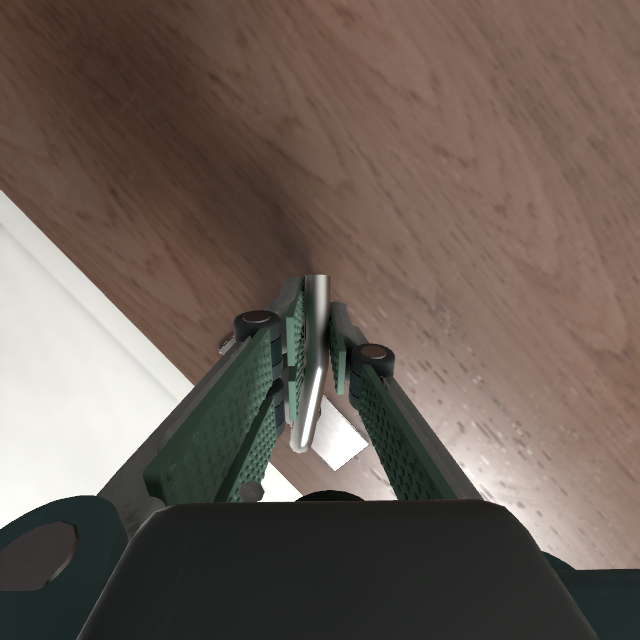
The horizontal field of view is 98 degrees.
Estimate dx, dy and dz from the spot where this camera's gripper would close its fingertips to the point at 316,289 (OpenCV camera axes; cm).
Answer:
(0.1, -2.7, -1.0)

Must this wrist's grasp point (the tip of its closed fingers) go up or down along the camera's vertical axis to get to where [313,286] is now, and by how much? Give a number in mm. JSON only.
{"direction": "up", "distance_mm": 28}

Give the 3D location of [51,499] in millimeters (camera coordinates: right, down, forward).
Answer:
(-354, 237, 364)

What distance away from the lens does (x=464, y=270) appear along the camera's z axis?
0.219 m

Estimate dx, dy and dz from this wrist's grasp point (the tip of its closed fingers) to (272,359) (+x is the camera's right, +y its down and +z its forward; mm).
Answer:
(-18, 9, -58)

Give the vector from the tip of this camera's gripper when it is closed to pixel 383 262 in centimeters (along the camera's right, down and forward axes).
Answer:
(5.3, -5.4, 4.5)

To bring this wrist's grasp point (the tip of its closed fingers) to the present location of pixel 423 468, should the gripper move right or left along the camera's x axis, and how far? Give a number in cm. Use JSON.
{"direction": "right", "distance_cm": 3.0}

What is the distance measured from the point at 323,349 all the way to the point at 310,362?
11 mm

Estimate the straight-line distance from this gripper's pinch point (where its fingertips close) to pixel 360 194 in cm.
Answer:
11.7

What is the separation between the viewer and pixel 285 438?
248 millimetres

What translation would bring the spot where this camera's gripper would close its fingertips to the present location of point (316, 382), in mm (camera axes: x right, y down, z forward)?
(1, 30, -5)

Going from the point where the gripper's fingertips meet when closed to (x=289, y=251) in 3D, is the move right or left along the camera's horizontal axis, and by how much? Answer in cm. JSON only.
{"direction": "left", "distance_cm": 2.2}

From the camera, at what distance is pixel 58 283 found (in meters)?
0.300

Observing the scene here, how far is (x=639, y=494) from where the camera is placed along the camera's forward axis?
24.2cm

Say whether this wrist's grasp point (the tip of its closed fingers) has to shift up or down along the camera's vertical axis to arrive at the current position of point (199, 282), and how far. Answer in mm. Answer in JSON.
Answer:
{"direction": "up", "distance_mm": 39}

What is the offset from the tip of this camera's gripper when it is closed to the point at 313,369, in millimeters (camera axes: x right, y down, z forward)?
(-1, 22, -6)

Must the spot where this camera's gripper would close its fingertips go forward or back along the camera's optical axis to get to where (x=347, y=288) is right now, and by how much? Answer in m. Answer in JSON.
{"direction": "forward", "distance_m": 0.050}

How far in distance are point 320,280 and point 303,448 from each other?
109mm

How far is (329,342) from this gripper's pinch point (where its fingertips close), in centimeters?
1.1
